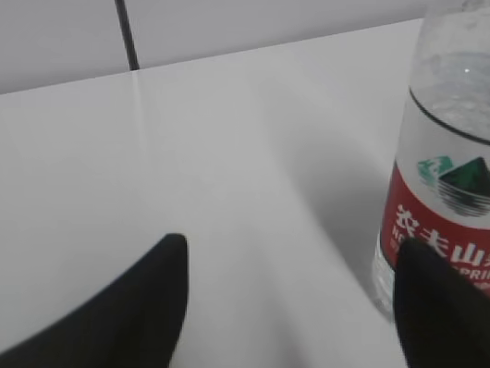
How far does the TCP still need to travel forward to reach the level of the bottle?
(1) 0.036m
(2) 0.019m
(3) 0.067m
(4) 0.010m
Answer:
(1)
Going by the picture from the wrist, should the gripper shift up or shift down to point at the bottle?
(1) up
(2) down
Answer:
(1)
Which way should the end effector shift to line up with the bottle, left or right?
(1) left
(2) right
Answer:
(2)
